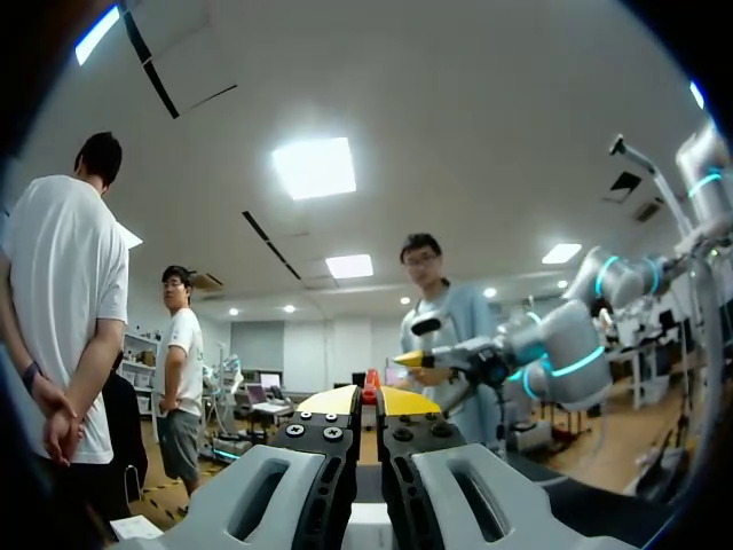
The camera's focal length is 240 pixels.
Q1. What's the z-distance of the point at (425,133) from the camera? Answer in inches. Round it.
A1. 60

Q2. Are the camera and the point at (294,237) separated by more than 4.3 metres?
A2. nope

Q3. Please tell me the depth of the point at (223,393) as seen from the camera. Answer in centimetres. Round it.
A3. 222

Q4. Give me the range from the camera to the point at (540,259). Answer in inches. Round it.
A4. 138

